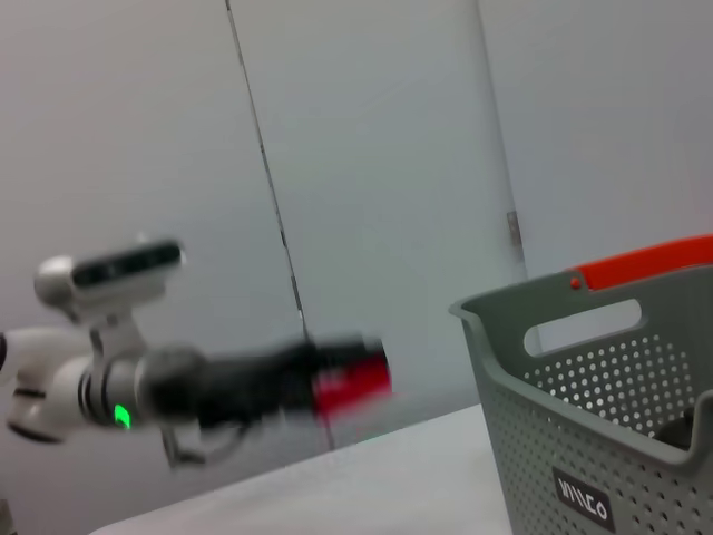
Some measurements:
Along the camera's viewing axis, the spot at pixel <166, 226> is 32.7 in out.
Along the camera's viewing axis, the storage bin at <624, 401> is 22.6 in out.
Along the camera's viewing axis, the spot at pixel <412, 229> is 34.4 in out.
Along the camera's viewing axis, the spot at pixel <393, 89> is 33.4 in out.
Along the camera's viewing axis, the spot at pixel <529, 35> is 30.2 in out.
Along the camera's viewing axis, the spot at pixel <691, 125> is 23.3 in out.
